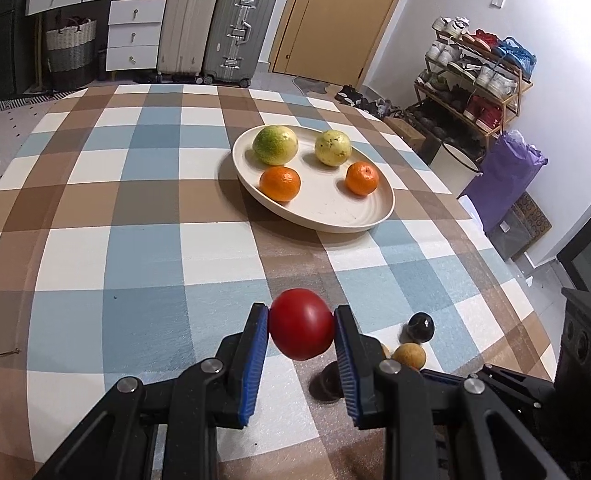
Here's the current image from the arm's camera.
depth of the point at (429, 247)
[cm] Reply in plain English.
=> The distance between the lens and the point at (429, 247) is 31.9 centimetres.
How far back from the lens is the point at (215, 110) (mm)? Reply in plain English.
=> The point at (215, 110) lies at roughly 395 millimetres from the camera.
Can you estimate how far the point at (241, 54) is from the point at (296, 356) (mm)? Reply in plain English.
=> The vector from the point at (296, 356) to the point at (241, 54) has a length of 1779 millimetres.
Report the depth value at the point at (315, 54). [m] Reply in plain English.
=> The estimated depth of the point at (315, 54) from the camera is 1.959 metres.
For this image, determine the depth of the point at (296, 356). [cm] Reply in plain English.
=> The z-distance from the camera to the point at (296, 356) is 11.6 centimetres.
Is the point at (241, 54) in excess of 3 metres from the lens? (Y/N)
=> N
